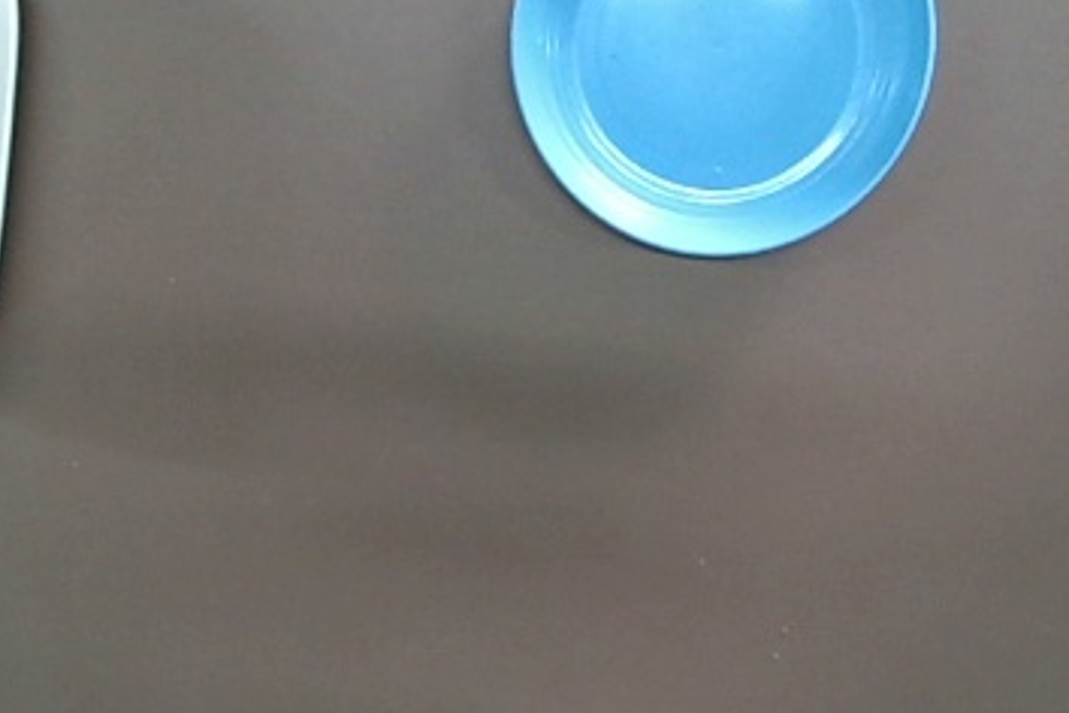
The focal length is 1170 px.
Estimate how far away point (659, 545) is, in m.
0.633
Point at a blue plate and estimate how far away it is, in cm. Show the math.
Pixel: (720, 31)
Edges: (514, 39), (934, 39)
Size in pixels = 934 - 514 = 420 px
True size ≈ 19.7 cm
Depth = focal length * true size / size in pixels = 1170 * 19.7 / 420 = 54.9 cm
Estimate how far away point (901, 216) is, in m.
0.592
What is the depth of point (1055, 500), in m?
0.623
